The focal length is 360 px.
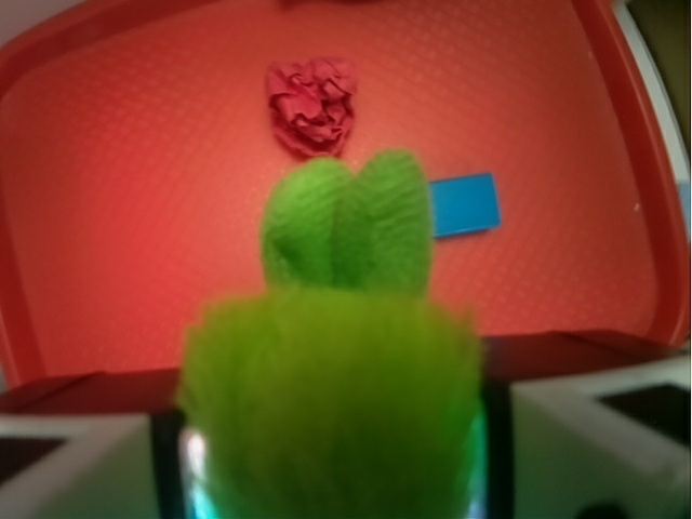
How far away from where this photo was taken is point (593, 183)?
0.666 ft

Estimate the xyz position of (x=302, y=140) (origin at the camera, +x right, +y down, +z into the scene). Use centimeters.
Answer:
(-1.5, -7.1, 20.1)

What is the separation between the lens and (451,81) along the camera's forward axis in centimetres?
20.3

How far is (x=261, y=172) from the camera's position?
0.205 m

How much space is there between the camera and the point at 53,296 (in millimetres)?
208

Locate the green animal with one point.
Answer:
[336, 369]

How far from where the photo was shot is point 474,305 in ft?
0.672

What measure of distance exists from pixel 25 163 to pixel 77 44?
81mm

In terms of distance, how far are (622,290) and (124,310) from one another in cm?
30.0

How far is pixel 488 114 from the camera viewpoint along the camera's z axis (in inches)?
7.98

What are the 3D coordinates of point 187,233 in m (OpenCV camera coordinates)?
(-0.082, -0.018, 0.206)

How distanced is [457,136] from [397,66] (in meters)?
0.054

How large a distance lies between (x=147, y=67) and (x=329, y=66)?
10.9cm

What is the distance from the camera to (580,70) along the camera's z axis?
0.203 metres

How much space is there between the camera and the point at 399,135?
0.203 m
